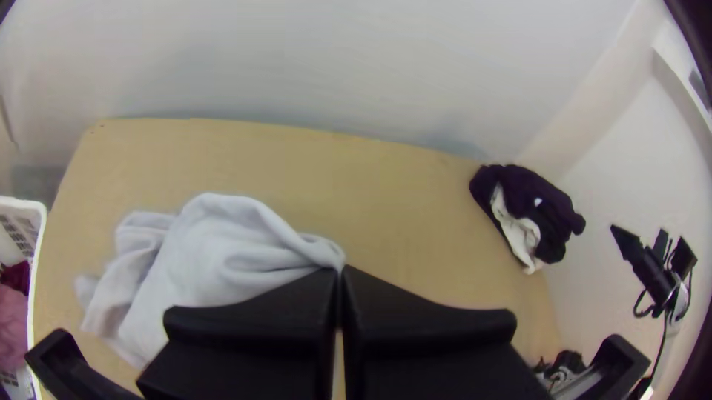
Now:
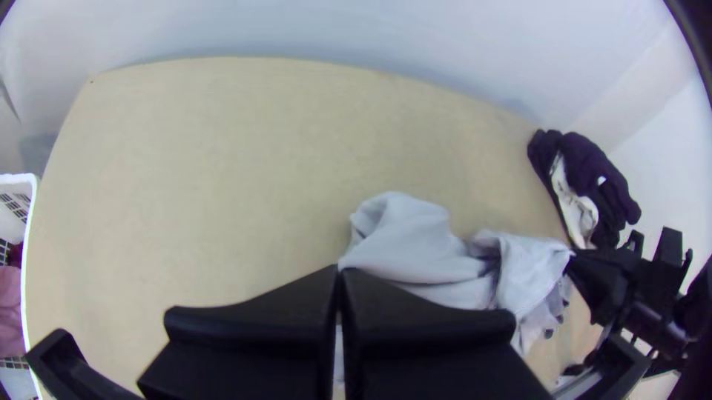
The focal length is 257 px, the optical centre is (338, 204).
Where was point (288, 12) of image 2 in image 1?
[263, 81]
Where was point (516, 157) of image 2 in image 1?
[459, 193]
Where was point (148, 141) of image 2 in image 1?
[152, 185]
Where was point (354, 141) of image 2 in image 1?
[315, 190]
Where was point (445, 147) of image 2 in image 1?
[390, 191]
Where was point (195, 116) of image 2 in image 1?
[190, 168]
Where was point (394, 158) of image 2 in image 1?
[347, 202]
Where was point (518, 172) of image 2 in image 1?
[460, 206]
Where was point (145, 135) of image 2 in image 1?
[149, 181]
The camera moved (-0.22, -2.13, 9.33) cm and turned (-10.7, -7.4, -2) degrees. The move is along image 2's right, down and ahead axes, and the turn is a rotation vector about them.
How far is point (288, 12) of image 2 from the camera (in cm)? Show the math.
Same point in image 1: (263, 81)
Lens distortion: too large to triangulate
Depth by eye ≈ 31.9 cm
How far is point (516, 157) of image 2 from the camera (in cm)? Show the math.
Same point in image 1: (459, 193)
Lens distortion: too large to triangulate
Depth by eye ≈ 45.7 cm
